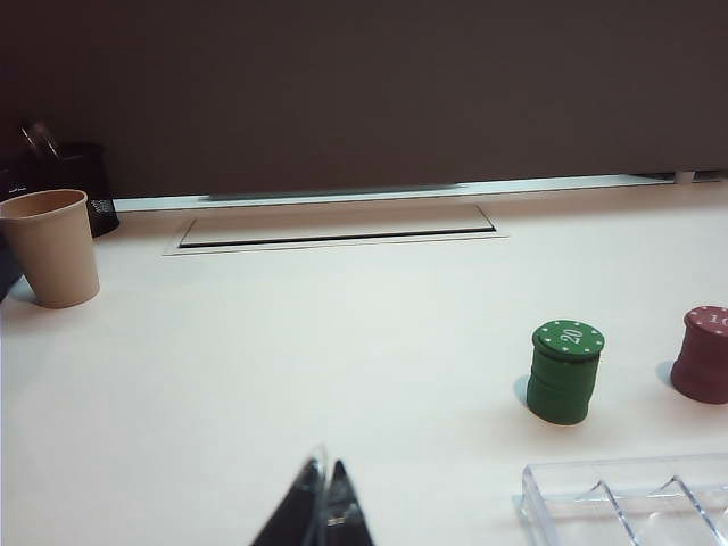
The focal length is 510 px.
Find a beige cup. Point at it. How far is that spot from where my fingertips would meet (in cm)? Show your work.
Where the fingertips would meet: pixel (323, 481), depth ≈ 9.5 cm
Beige cup: pixel (43, 224), depth ≈ 43.2 cm
Ahead = object depth - fingertip depth = 43.2 - 9.5 = 33.7 cm
Right of the fingertips ≈ -26.5 cm
Down from the fingertips ≈ -7.9 cm
Total distance = √(ahead² + right² + down²) = √(33.7² + (-26.5)² + (-7.9)²) = 43.6 cm
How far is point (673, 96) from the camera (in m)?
0.679
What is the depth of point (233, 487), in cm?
29.3
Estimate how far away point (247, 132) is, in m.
0.655
